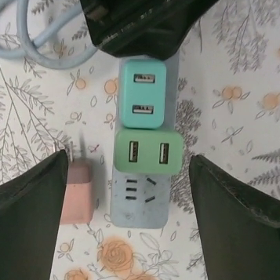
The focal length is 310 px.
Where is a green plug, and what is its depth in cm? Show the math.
Pixel: (148, 153)
Edge pixels: (115, 149), (183, 152)
Size in pixels = sqrt((183 - 115)^2 + (152 - 149)^2) = 68 px
Actual size ≈ 4.0 cm
Depth = focal length * actual size / size in pixels = 310 * 4.0 / 68 = 18.2 cm
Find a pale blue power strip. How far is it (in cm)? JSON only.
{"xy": [140, 204], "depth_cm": 22.7}
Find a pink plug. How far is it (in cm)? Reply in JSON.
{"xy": [78, 198], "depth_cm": 22.7}
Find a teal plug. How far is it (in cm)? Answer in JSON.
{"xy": [142, 93], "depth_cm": 18.0}
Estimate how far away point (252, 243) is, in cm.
7.3
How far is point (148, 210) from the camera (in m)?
0.228
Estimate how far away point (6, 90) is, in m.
0.248
